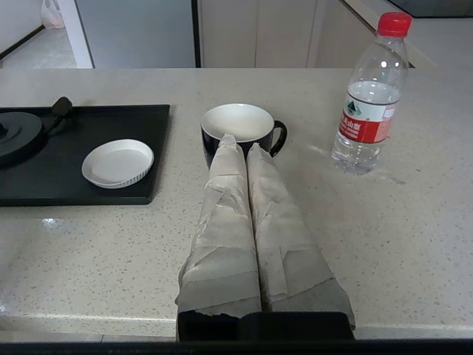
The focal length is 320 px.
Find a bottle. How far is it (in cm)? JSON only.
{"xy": [379, 74], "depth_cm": 36.6}
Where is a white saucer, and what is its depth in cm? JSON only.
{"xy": [116, 164], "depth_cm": 47.3}
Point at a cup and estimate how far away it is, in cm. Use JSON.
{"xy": [241, 120], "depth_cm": 45.1}
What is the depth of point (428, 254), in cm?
35.7
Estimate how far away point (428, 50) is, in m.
0.76
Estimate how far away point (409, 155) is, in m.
0.48
